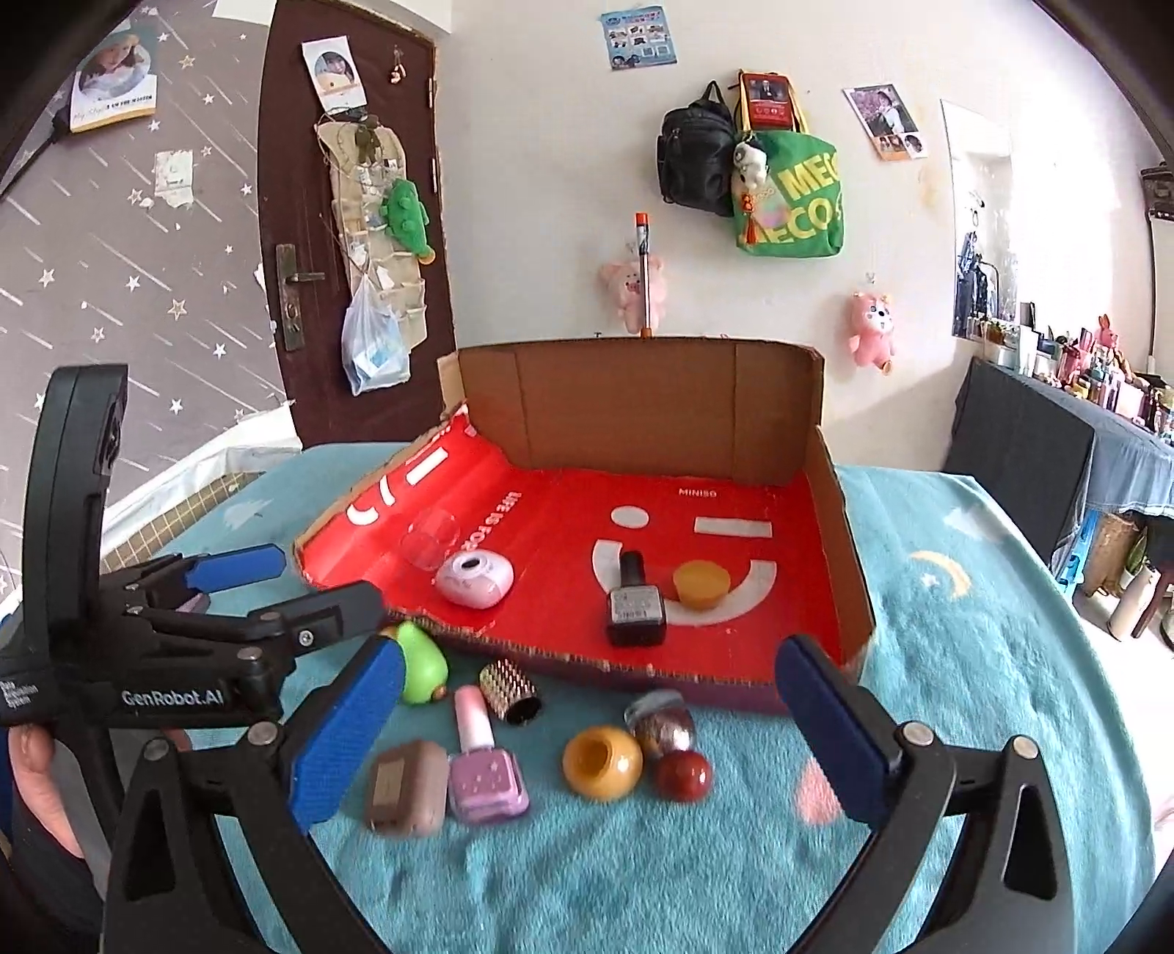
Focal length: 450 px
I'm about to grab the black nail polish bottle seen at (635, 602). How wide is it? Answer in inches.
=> about 1.3in
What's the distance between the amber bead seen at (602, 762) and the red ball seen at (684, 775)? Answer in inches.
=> about 1.4in
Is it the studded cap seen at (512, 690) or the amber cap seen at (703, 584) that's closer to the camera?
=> the studded cap
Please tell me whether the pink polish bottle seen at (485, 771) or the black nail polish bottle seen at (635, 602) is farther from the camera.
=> the black nail polish bottle
